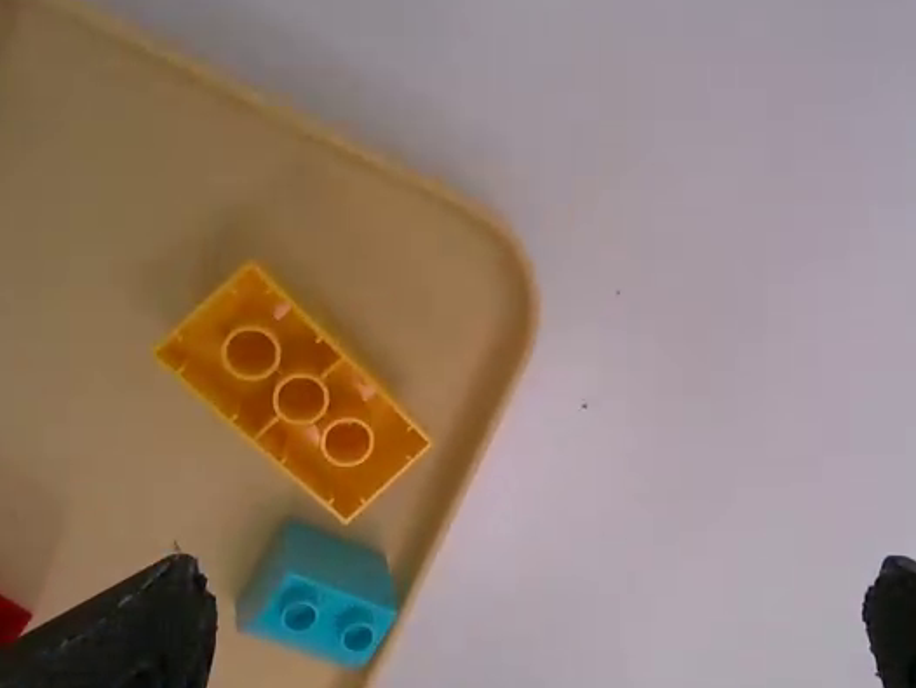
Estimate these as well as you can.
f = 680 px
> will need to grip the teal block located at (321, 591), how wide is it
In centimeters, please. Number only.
4.2
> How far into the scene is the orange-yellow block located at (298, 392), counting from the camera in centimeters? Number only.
17.1
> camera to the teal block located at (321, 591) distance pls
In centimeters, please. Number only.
17.5
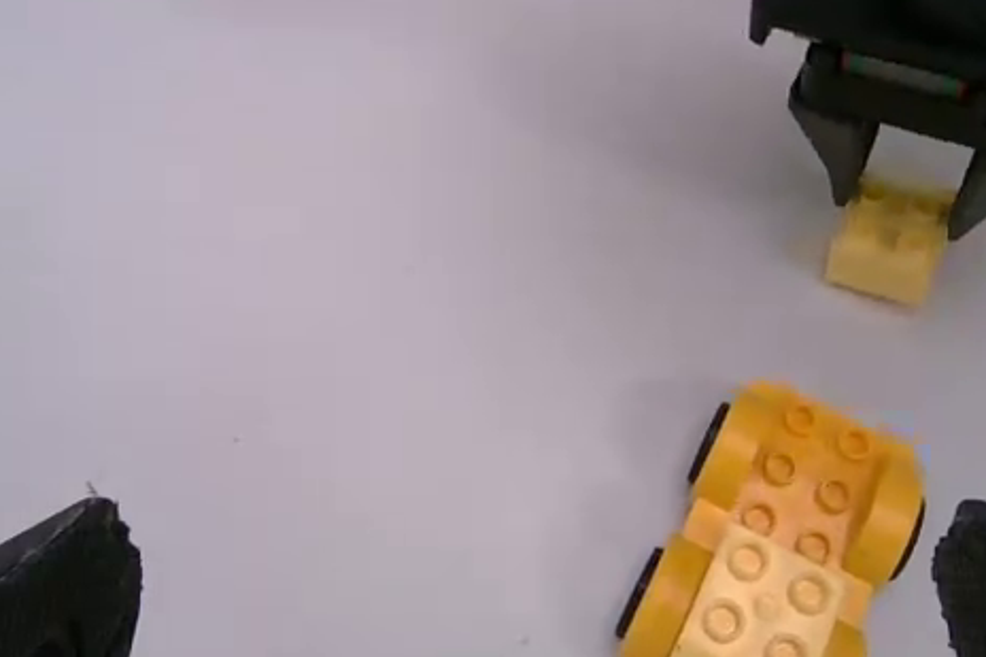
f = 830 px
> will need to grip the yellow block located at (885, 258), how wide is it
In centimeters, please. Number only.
3.2
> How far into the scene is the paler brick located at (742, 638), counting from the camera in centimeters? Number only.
19.8
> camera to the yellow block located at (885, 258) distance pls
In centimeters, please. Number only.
26.8
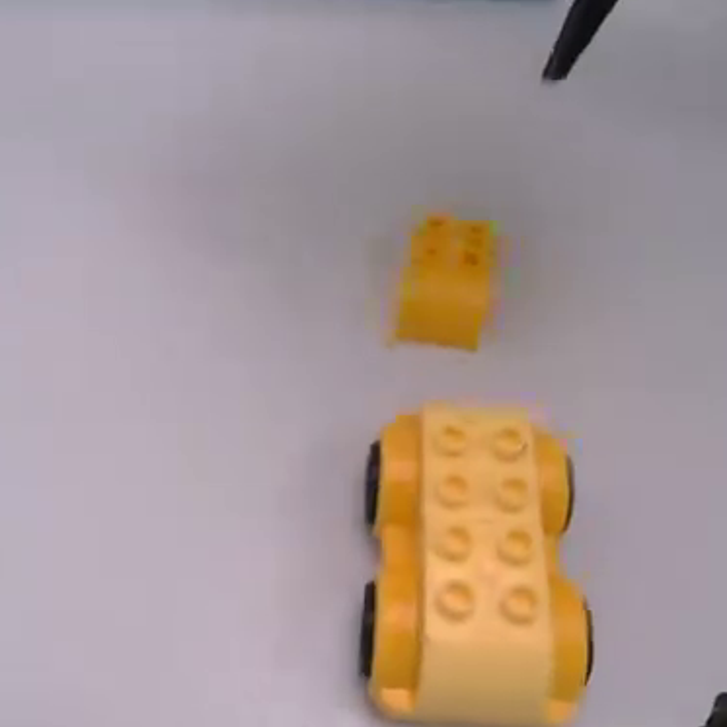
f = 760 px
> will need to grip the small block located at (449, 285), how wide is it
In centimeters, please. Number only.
3.3
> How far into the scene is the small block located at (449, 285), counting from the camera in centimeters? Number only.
27.7
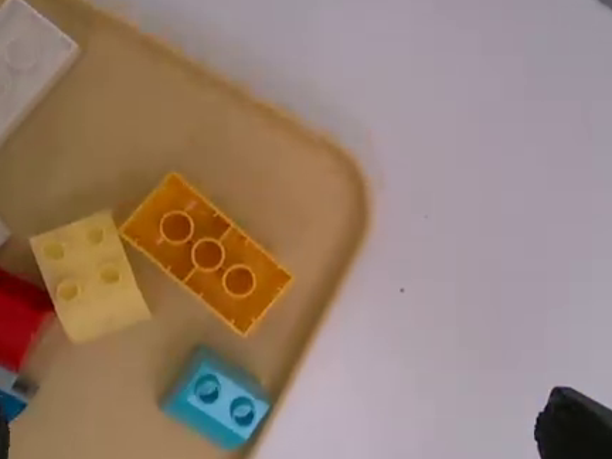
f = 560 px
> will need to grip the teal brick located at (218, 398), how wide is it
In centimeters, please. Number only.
3.7
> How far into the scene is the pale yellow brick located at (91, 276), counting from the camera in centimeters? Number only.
21.3
